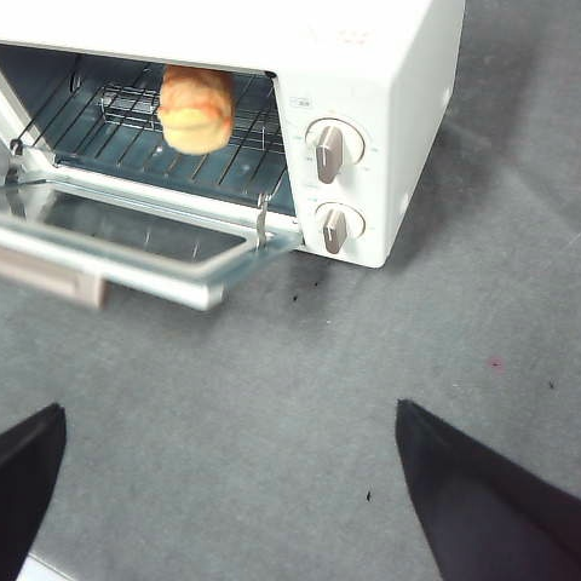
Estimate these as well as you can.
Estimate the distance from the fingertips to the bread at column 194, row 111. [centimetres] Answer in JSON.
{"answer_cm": 30}
